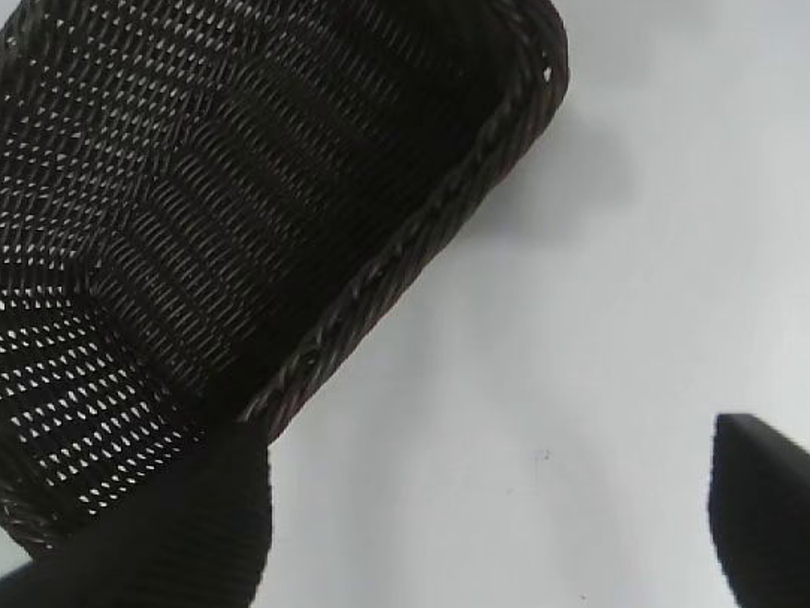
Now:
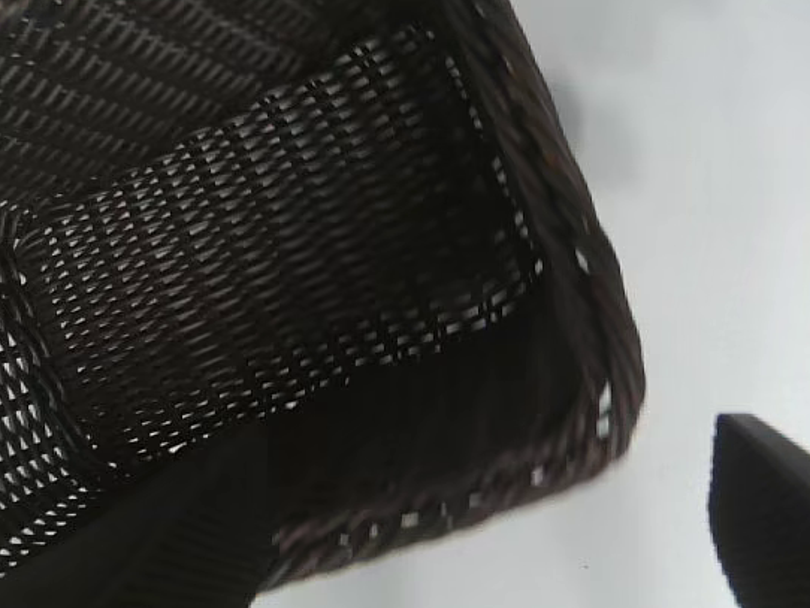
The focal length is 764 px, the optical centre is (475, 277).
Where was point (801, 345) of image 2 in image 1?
[797, 372]
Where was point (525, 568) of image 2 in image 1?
[523, 596]
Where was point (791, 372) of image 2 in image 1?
[787, 398]
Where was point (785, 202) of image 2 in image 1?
[779, 230]
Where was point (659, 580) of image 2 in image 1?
out of view
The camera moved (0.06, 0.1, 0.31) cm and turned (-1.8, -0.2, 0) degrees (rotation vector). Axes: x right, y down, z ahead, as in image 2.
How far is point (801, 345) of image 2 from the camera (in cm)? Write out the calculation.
Match in image 1: (797, 372)
Lens distortion: small
Corrected for the turn = (797, 372) rotated by (1.8, 0.2, 0) degrees = (799, 348)
Shift in y = 348 - 345 = 3 px, too small to triangulate
Depth ≈ 31.3 cm
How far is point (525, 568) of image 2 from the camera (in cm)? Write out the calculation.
Match in image 1: (523, 596)
Lens distortion: small
Corrected for the turn = (523, 596) rotated by (1.8, 0.2, 0) degrees = (525, 568)
Shift in x = 525 - 525 = 0 px, too small to triangulate
Depth ≈ 33.6 cm
